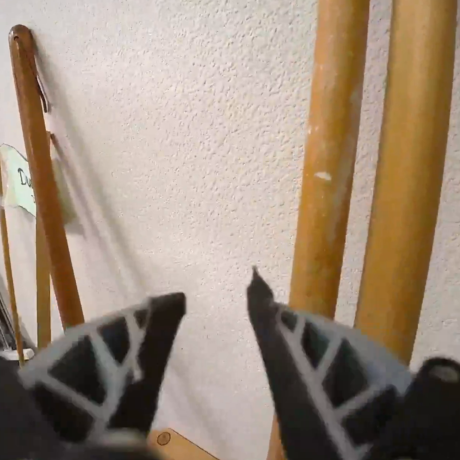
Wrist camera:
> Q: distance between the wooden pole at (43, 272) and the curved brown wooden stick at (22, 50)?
A straight line from the wooden pole at (43, 272) to the curved brown wooden stick at (22, 50) would be 31.5 centimetres long.
